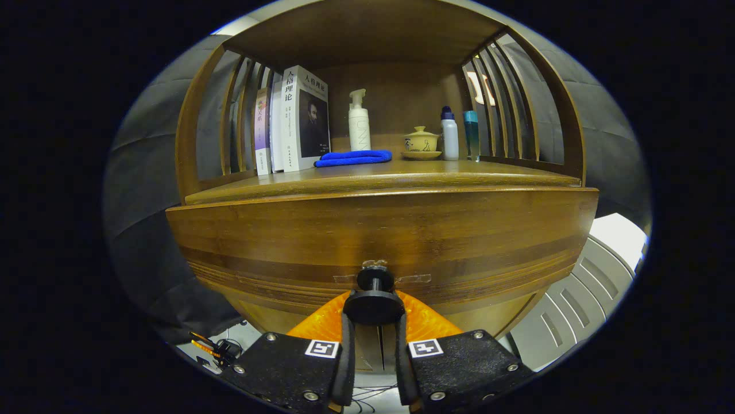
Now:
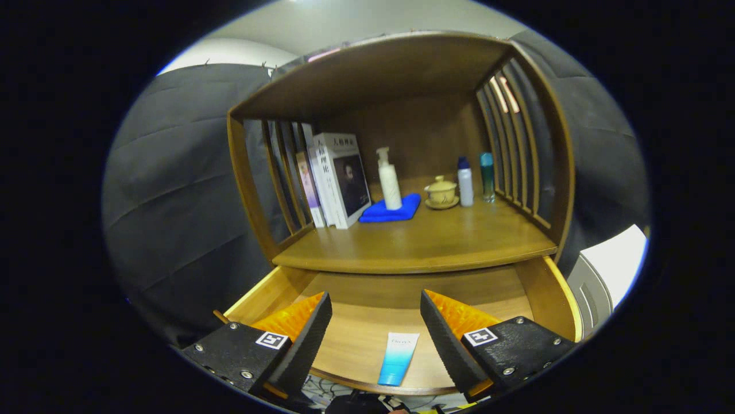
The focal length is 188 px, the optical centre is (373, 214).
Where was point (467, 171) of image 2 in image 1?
[452, 122]
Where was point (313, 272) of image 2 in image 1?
[243, 232]
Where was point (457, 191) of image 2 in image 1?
[441, 140]
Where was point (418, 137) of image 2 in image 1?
[396, 94]
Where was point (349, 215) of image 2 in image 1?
[303, 156]
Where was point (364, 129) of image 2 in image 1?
[339, 83]
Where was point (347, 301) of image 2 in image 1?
hidden
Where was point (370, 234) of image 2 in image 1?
[329, 170]
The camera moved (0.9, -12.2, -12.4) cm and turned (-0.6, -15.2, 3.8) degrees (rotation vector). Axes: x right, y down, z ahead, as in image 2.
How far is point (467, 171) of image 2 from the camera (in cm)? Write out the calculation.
In image 1: (452, 122)
Lens distortion: too large to triangulate
Depth ≈ 39.0 cm
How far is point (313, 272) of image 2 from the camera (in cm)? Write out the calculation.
In image 1: (243, 232)
Lens distortion: too large to triangulate
Depth ≈ 42.9 cm
